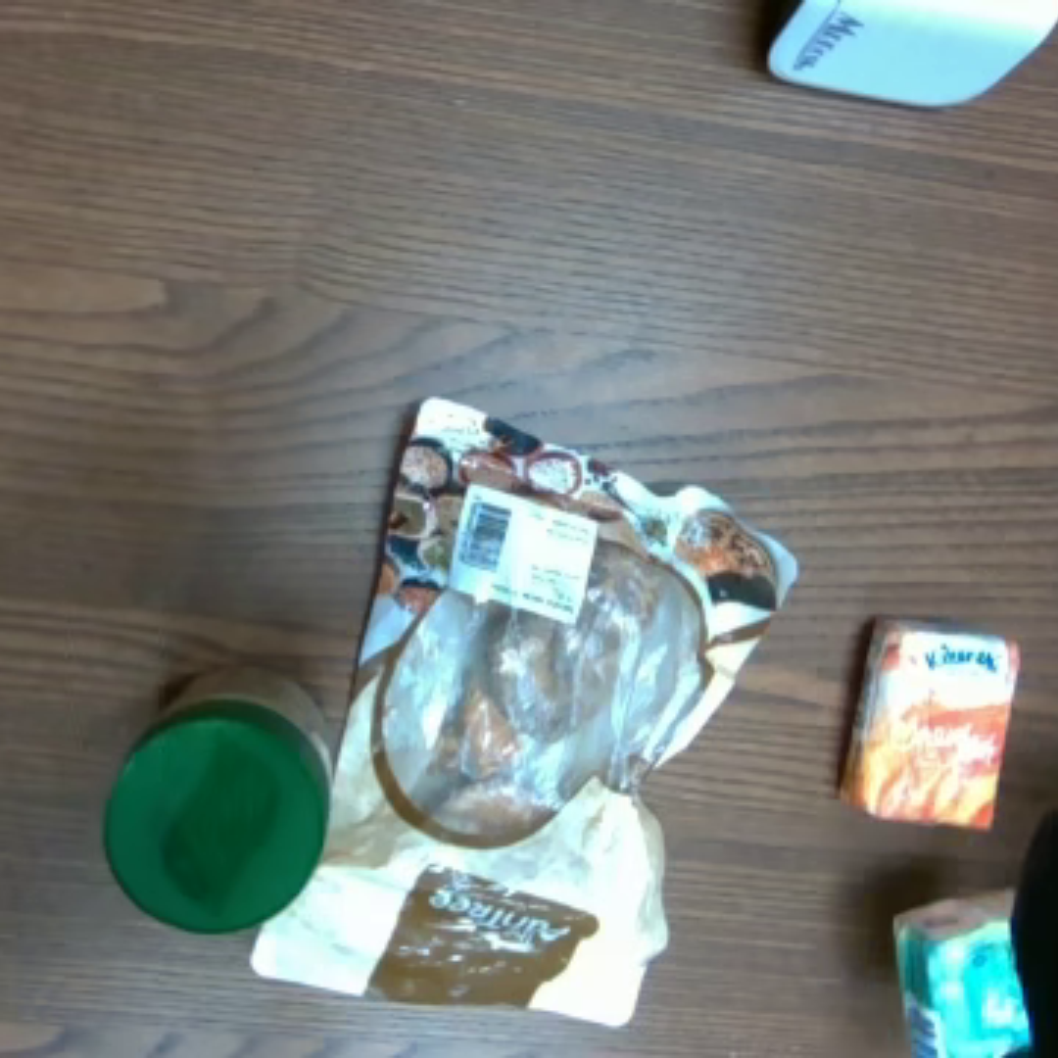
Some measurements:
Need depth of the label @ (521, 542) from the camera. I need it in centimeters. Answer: 34.0
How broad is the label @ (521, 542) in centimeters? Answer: 4.8
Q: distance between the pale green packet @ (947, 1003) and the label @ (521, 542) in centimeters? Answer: 23.0
